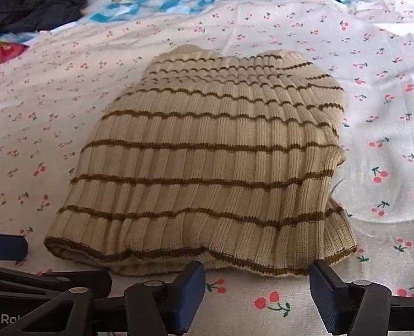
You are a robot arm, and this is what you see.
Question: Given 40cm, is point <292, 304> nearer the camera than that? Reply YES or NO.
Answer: YES

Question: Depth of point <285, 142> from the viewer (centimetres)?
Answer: 20.7cm

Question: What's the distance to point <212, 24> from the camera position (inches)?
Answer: 21.4in

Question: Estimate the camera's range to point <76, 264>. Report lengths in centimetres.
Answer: 21.4cm

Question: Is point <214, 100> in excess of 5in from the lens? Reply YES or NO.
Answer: YES

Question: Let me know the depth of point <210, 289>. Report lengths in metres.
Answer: 0.181m

